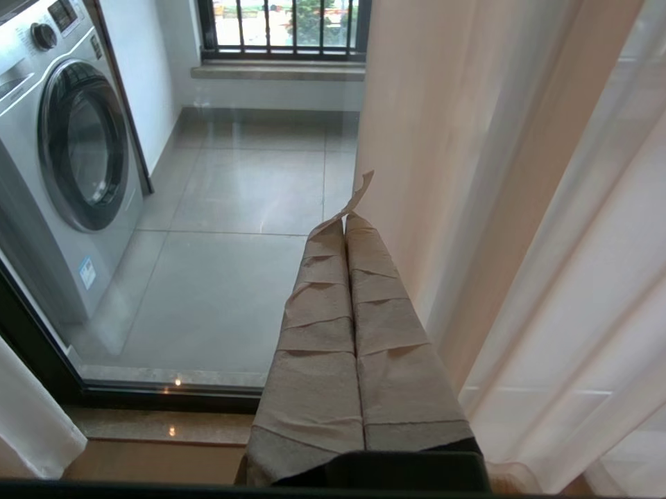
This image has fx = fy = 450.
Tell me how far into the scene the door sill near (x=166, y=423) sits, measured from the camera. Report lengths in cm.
About 111.0 cm

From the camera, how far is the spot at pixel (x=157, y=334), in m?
About 1.307 m

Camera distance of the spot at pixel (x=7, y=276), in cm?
About 80.9 cm

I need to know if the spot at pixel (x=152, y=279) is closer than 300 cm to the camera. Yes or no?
Yes

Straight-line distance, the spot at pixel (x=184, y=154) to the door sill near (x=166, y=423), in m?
About 1.103 m

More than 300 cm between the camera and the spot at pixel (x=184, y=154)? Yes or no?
No

